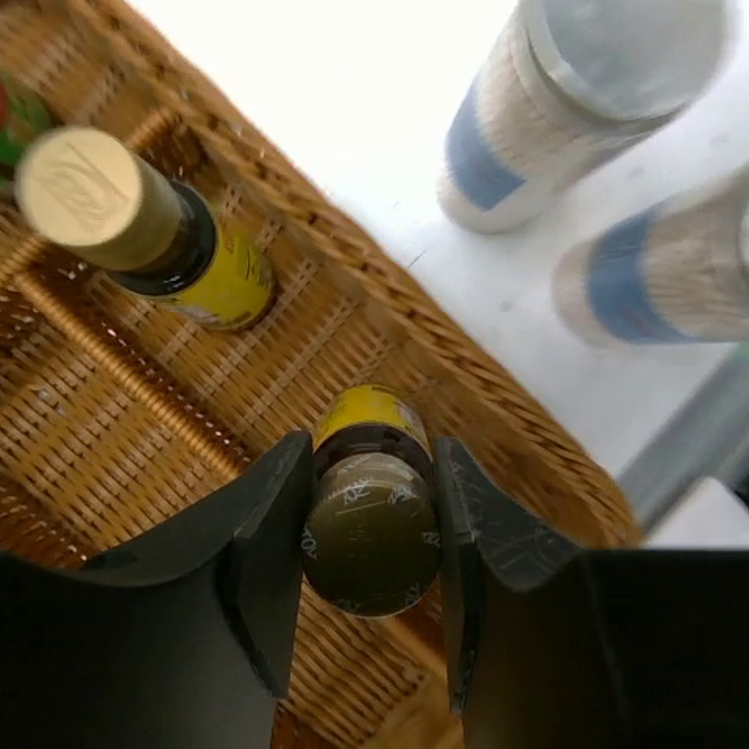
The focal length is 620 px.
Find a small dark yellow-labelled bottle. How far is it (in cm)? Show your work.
Position in the image: (370, 545)
Endpoints: (313, 507), (429, 494)
Apparent size = sqrt((429 - 313)^2 + (507 - 494)^2) = 117 px
Actual size ≈ 2.2 cm
Distance from the camera = focal length * actual size / apparent size = 620 * 2.2 / 117 = 11.7 cm
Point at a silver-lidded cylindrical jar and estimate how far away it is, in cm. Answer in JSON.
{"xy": [582, 77], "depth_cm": 16.2}
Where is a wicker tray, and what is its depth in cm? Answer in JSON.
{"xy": [75, 412], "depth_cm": 28.4}
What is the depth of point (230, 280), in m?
0.212
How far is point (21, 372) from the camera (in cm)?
28.1
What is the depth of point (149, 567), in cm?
7.0
